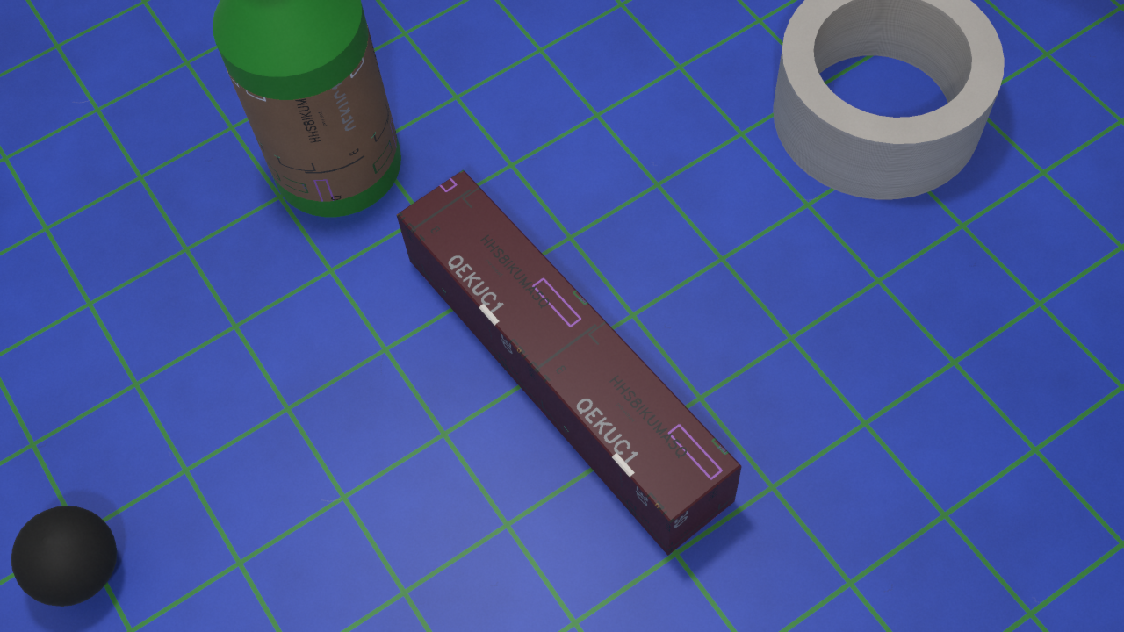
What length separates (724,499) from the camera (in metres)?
0.574

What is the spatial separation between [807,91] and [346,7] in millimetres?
222

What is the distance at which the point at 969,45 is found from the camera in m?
0.644

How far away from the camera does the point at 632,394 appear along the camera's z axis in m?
0.569

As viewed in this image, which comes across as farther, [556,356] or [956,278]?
[956,278]

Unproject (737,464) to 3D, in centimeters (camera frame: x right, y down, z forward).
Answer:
(7.3, 6.2, 55.2)

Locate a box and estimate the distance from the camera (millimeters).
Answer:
(570, 362), 577 millimeters

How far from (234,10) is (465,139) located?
15.9cm

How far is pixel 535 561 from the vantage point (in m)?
0.583

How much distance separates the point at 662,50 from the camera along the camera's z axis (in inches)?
28.04

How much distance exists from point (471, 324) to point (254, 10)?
17.3cm

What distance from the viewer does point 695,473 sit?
551 mm

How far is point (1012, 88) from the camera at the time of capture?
690 millimetres

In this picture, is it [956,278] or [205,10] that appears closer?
[956,278]

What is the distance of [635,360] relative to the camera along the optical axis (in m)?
0.576

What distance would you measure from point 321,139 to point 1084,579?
391 mm

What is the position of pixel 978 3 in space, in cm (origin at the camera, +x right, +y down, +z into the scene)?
(22.6, -16.9, 71.7)

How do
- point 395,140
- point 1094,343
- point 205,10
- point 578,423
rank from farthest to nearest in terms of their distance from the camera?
point 205,10 > point 395,140 > point 1094,343 > point 578,423
